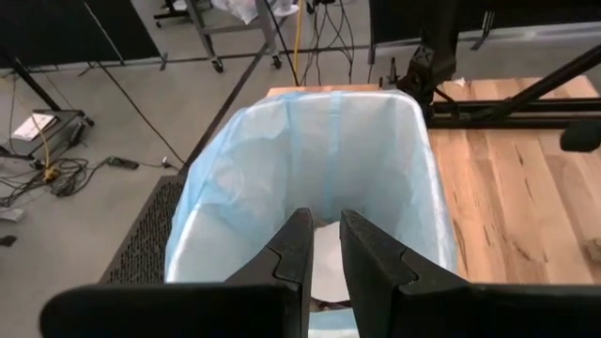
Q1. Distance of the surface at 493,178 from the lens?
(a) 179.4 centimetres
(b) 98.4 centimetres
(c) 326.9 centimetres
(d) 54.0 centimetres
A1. (d)

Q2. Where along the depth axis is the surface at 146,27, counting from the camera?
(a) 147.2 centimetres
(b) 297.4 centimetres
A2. (b)

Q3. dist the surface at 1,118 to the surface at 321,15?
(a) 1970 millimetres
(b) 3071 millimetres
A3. (b)

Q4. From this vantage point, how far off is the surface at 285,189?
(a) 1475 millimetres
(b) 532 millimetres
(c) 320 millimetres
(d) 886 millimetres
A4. (c)

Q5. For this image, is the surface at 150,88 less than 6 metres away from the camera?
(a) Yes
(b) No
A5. (a)

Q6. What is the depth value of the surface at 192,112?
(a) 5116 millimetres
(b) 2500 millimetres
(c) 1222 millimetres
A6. (b)

